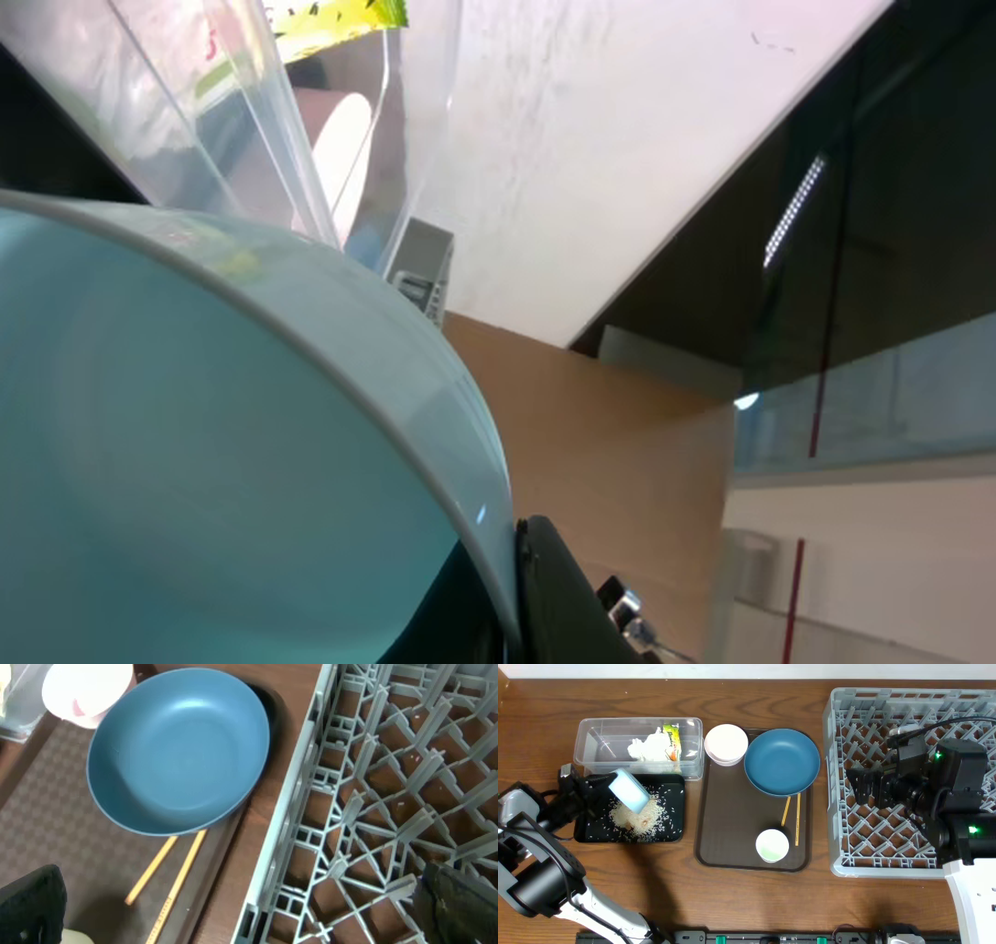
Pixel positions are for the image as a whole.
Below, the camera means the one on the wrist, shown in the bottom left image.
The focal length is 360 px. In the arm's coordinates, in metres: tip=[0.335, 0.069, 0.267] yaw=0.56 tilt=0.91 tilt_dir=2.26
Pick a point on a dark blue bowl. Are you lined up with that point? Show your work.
Dark blue bowl: at (178, 748)
Going straight down, the gripper lands at: (282, 930)
Offset right in the picture ≈ -0.112 m
Offset up in the picture ≈ 0.199 m
Picture right, in the arm's axes = (cos(yaw), sin(yaw)) = (cos(0.56), sin(0.56)) = (0.847, 0.531)
Picture up, in the arm's axes = (-sin(yaw), cos(yaw)) = (-0.531, 0.847)
Move = offset right × picture right + offset up × picture up = -0.112 × (0.847, 0.531) + 0.199 × (-0.531, 0.847) = (-0.201, 0.109) m
Goal = tip + move = (0.335, 0.069) + (-0.201, 0.109) = (0.134, 0.178) m
Distance to move = √((-0.201)² + 0.109²) = 0.229 m
Lined up (within 0.02 m)? 0.229 ≥ 0.02, so no
